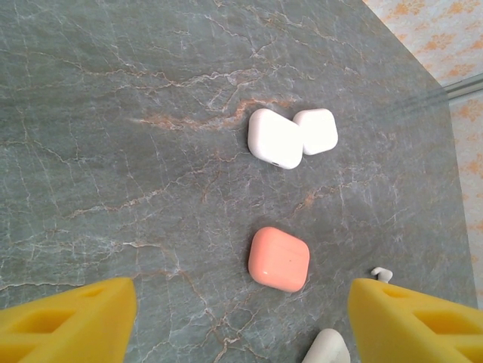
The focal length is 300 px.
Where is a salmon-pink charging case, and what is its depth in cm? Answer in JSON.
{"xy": [279, 257], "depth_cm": 23.0}
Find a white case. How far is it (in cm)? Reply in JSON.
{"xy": [275, 143], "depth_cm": 25.0}
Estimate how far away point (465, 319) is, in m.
0.07
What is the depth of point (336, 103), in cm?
36.4
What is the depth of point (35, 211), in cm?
15.2
